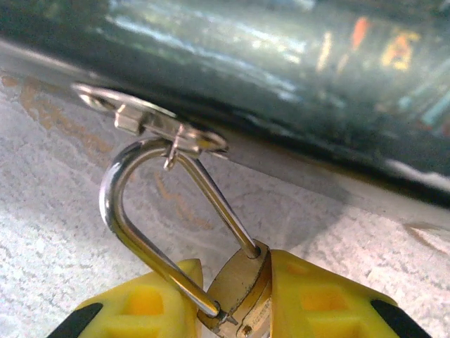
Align with the metal hasp seen at [151, 120]: left or right? Reply in plain English.
Answer: From the hand's current position, the metal hasp seen at [151, 120] is to the left.
Which vertical way does the arm shift, in its camera's picture, to aim straight at the metal hasp seen at [151, 120]? Reply in plain English.
Answer: Seen from the hand camera, aiming at the metal hasp seen at [151, 120] calls for a shift up.
The padlock seen at [242, 285]: nearer than 0.7 in to the end effector's fingertips?
Answer: Yes.
